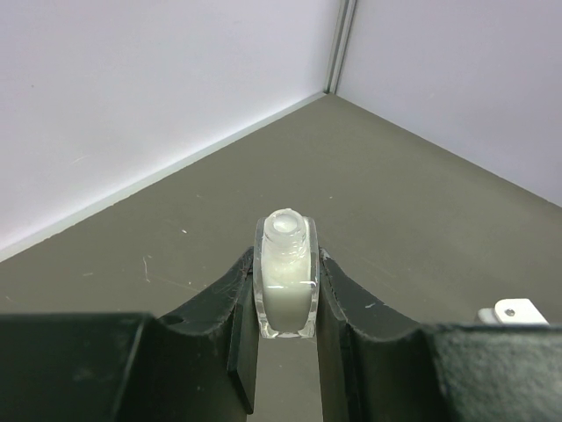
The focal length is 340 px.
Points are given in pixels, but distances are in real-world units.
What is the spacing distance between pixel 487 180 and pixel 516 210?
85 millimetres

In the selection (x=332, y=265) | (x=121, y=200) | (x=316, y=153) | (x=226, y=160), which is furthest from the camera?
(x=316, y=153)

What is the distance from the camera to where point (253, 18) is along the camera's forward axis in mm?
598

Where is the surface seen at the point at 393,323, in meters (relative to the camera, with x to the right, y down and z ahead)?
(0.023, 0.024, 0.074)

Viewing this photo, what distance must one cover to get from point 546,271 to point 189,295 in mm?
547

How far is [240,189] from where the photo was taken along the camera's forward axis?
1.930 feet

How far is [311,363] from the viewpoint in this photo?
0.40 metres

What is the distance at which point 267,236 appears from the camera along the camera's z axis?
0.342 feet

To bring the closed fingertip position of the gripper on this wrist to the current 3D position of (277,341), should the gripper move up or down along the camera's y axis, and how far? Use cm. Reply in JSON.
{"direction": "down", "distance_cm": 13.7}

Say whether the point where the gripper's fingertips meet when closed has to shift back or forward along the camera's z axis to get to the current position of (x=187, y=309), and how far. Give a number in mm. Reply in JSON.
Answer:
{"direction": "back", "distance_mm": 64}

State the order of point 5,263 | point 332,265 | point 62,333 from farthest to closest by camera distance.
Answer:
point 5,263, point 332,265, point 62,333

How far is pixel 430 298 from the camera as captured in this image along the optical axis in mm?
478

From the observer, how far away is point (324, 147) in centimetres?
70.5

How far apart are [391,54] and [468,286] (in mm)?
529

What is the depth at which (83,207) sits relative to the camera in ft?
1.75

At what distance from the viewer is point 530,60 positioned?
59.7 centimetres

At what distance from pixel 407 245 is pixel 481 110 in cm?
36.0

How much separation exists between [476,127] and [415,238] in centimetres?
32.8

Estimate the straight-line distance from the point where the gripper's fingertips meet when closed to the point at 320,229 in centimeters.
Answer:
39.9

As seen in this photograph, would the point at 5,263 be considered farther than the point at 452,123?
No

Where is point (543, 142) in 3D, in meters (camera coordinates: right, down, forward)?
(0.488, -0.130, 0.642)

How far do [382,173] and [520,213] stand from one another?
10.33 inches

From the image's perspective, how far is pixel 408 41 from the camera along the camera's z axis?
0.72m

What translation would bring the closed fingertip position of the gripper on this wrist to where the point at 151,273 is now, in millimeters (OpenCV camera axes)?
(-179, 64, 306)

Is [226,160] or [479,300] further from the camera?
[226,160]

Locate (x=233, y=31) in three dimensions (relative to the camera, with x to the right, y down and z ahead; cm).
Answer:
(-8.9, -30.6, 57.9)

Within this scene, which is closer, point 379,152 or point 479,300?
point 479,300
